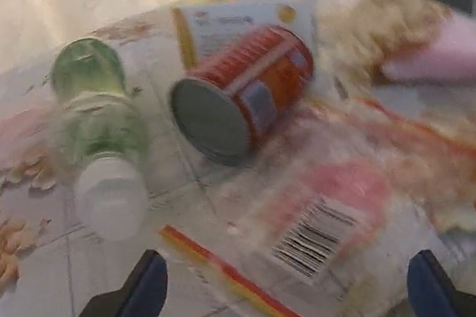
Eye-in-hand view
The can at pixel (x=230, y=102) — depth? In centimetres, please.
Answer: The camera is 21.9cm from the can at pixel (x=230, y=102).
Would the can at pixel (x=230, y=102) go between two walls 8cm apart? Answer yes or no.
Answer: Yes.
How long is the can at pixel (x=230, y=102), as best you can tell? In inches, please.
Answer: 4.1in, roughly.
